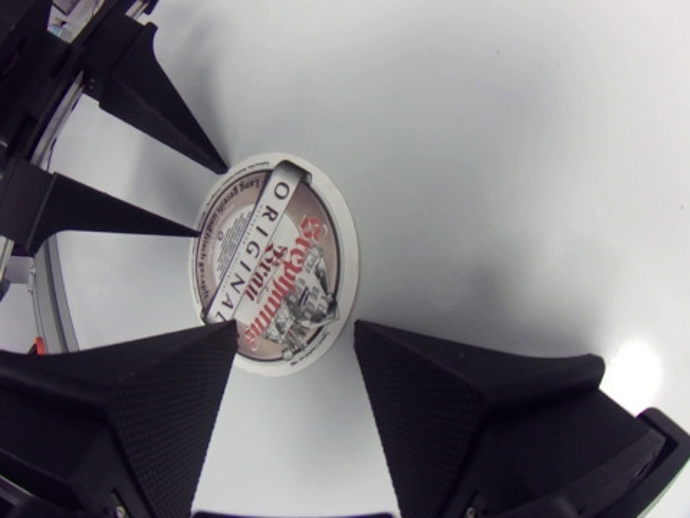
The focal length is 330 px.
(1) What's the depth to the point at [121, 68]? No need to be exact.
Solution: Roughly 9 centimeters.
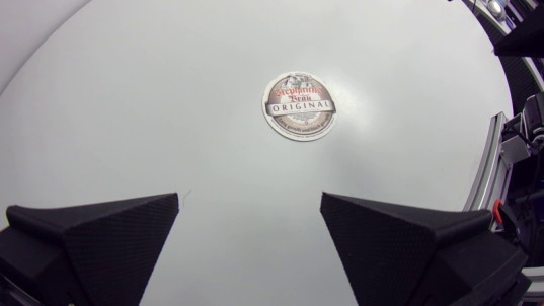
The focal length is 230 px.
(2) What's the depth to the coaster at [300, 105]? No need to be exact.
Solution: Roughly 29 centimeters.
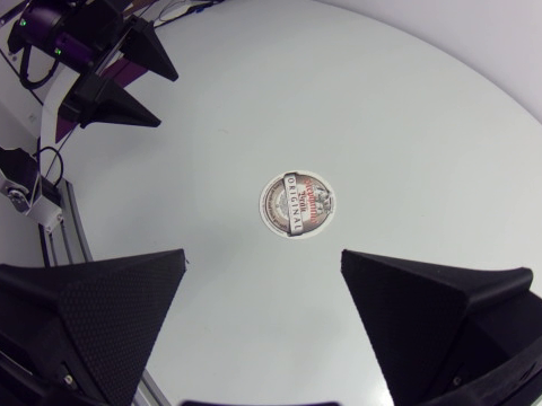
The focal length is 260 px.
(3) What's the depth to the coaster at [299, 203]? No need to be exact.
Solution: Roughly 34 centimeters.
